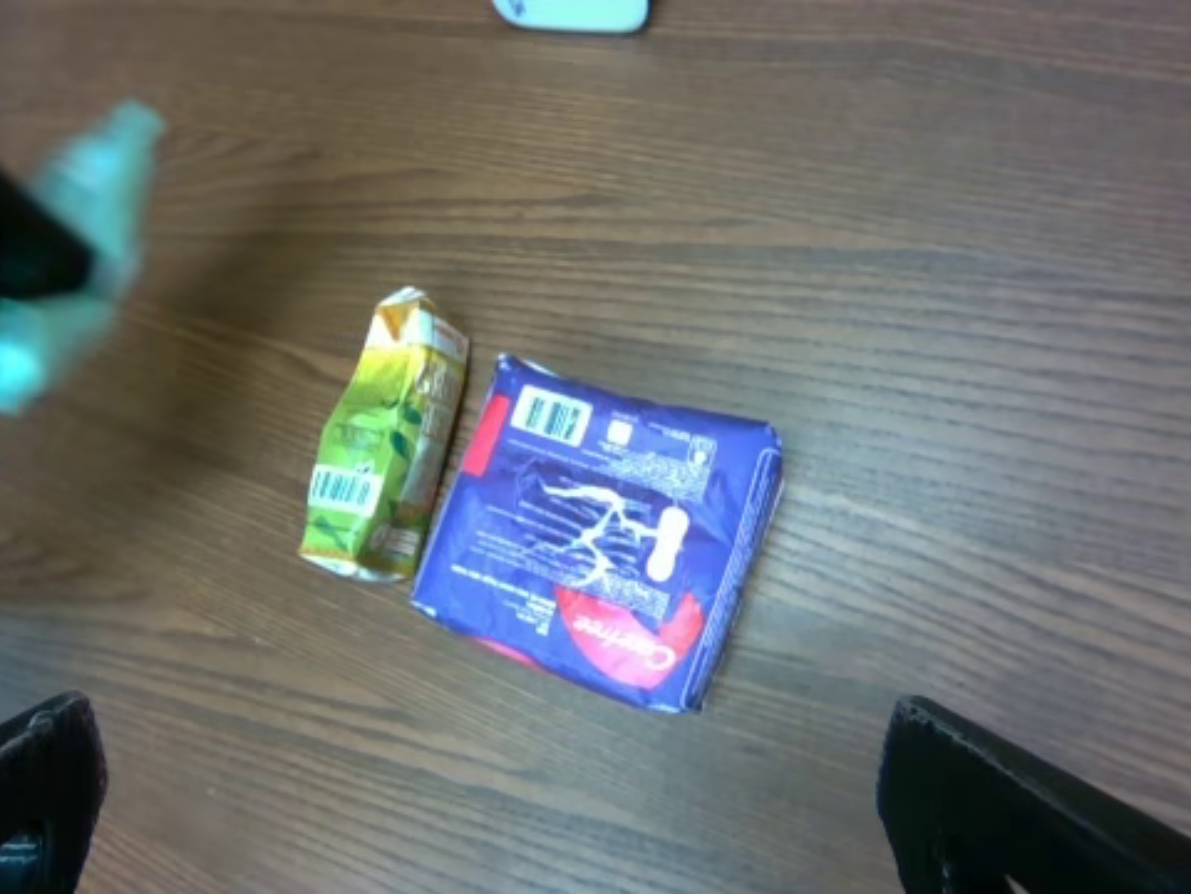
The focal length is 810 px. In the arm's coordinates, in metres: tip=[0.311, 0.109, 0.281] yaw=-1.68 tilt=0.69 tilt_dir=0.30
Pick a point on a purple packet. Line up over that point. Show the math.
Purple packet: pixel (619, 487)
Going straight down, the gripper lands at: (674, 643)
Offset right in the image ≈ -0.019 m
Offset up in the image ≈ 0.061 m
Image right, in the arm's axes = (cos(yaw), sin(yaw)) = (cos(-1.68), sin(-1.68)) = (-0.109, -0.994)
Image up, in the arm's axes = (-sin(yaw), cos(yaw)) = (0.994, -0.109)
Move = offset right × image right + offset up × image up = -0.019 × (-0.109, -0.994) + 0.061 × (0.994, -0.109) = (0.063, 0.012) m
New position = tip + move = (0.311, 0.109) + (0.063, 0.012) = (0.374, 0.121) m
Distance to move = √(0.063² + 0.012²) = 0.064 m
Lined up before moving (within 0.02 m)? 0.064 ≥ 0.02, so no
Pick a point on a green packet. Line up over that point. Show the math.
Green packet: pixel (385, 433)
Going straight down, the gripper lands at: (674, 643)
Offset right in the image ≈ -0.129 m
Offset up in the image ≈ 0.094 m
Image right, in the arm's axes = (cos(yaw), sin(yaw)) = (cos(-1.68), sin(-1.68)) = (-0.109, -0.994)
Image up, in the arm's axes = (-sin(yaw), cos(yaw)) = (0.994, -0.109)
Move = offset right × image right + offset up × image up = -0.129 × (-0.109, -0.994) + 0.094 × (0.994, -0.109) = (0.107, 0.118) m
New position = tip + move = (0.311, 0.109) + (0.107, 0.118) = (0.418, 0.227) m
Distance to move = √(0.107² + 0.118²) = 0.159 m
Lined up before moving (within 0.02 m)? 0.159 ≥ 0.02, so no
